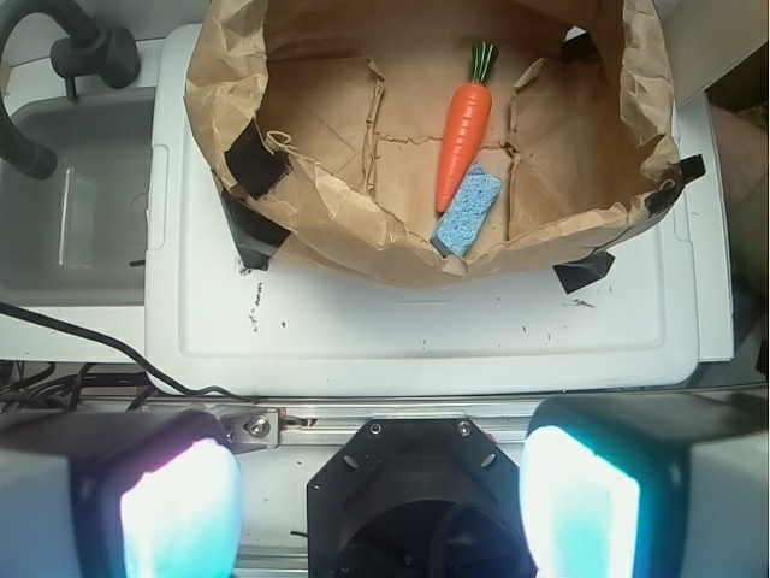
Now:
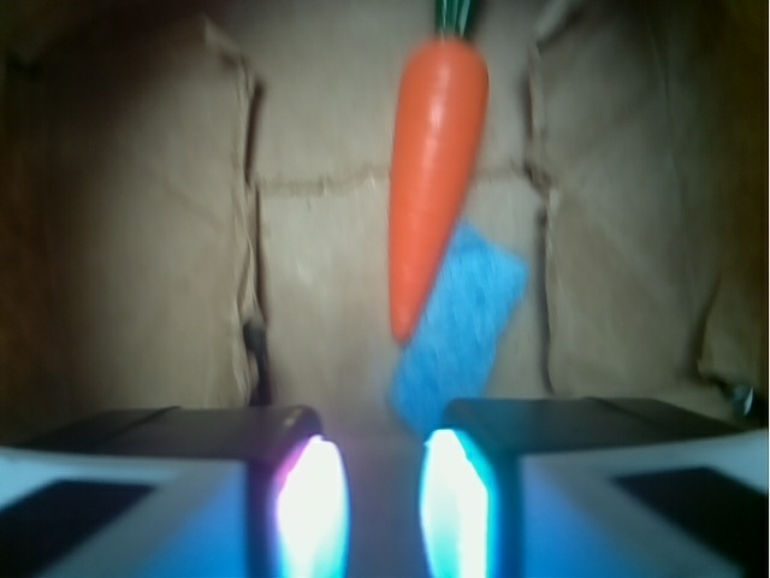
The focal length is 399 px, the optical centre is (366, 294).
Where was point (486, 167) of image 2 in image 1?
[487, 142]
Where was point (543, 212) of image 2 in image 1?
[511, 165]
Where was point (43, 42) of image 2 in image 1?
[273, 46]
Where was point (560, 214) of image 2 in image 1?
[519, 168]
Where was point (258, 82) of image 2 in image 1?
[383, 89]
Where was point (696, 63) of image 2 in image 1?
[589, 105]
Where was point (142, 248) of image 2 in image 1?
[313, 157]
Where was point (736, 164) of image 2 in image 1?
[604, 151]
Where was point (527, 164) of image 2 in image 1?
[506, 143]
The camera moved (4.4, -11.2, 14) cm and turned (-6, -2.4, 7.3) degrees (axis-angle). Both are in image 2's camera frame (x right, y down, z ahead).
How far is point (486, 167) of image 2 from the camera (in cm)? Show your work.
In image 1: (487, 142)
Lens distortion: small
Corrected for the turn = (487, 142) rotated by (6, 2.4, -7.3) degrees = (488, 73)
Shift in y = 73 − 167 = -94 px
Pixels from centre = 73 − 294 = -221 px
Depth = (focal length × move down − pixels from centre × move ahead) ÷ shift = (399 × (-11.2) − (-221) × 14) ÷ (-94) = (-4468.8 − (-3094)) ÷ (-94) = -1374.8 ÷ (-94) = 14.6 cm
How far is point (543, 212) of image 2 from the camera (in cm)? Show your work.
In image 1: (511, 165)
Lens distortion: small
Corrected for the turn = (511, 165) rotated by (6, 2.4, -7.3) degrees = (516, 95)
Shift in y = 95 − 212 = -117 px
Pixels from centre = 95 − 294 = -199 px
Depth = (focal length × move down − pixels from centre × move ahead) ÷ shift = (399 × (-11.2) − (-199) × 14) ÷ (-117) = (-4468.8 − (-2786)) ÷ (-117) = -1682.8 ÷ (-117) = 14.4 cm
